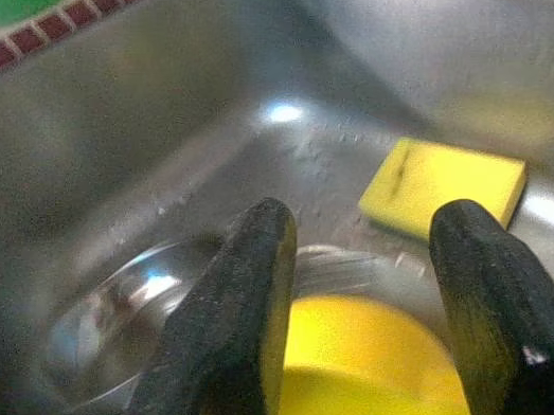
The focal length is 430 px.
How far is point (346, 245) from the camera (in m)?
0.299
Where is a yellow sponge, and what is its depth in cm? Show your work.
Position in the image: (421, 176)
Edge pixels: (373, 179), (514, 207)
Apparent size = √((514 − 373)² + (207 − 179)²) = 144 px
Physical size ≈ 9.5 cm
Depth = focal length × physical size / apparent size = 430 × 9.5 / 144 = 28.4 cm
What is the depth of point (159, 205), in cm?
35.8
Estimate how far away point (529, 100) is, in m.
0.225
